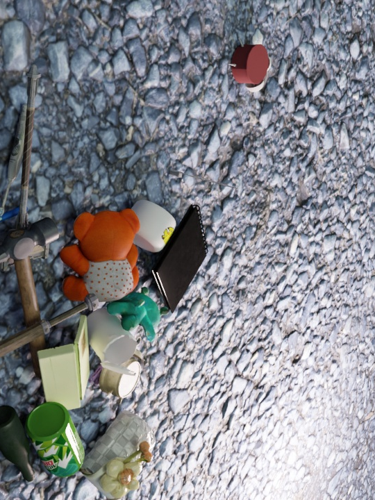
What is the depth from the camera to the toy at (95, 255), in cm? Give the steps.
Edge pixels: (102, 211), (102, 302)
Physical span across the view ≈ 16.8 cm
Span in the image = 302 - 211 = 91 px
Focal length ≈ 640 px
Depth = focal length · physical span / span in the image = 640 · 16.8 / 91 = 118.2 cm
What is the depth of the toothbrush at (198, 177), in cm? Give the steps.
Edge pixels: (167, 170), (235, 186)
Physical span across the view ≈ 13.8 cm
Span in the image = √((235 - 167)² + (186 - 170)²) = 70 px
Depth = focal length · physical span / span in the image = 640 · 13.8 / 70 = 126.2 cm
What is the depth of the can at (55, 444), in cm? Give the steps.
Edge pixels: (39, 405), (73, 474)
Physical span across the view ≈ 14.4 cm
Span in the image = √((73 - 39)² + (474 - 405)²) = 77 px
Depth = focal length · physical span / span in the image = 640 · 14.4 / 77 = 119.7 cm
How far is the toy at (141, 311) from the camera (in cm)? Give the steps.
Edge pixels: (112, 301), (152, 341)
Physical span across the view ≈ 11.2 cm
Span in the image = √((152 - 112)² + (341 - 301)²) = 57 px
Depth = focal length · physical span / span in the image = 640 · 11.2 / 57 = 125.8 cm
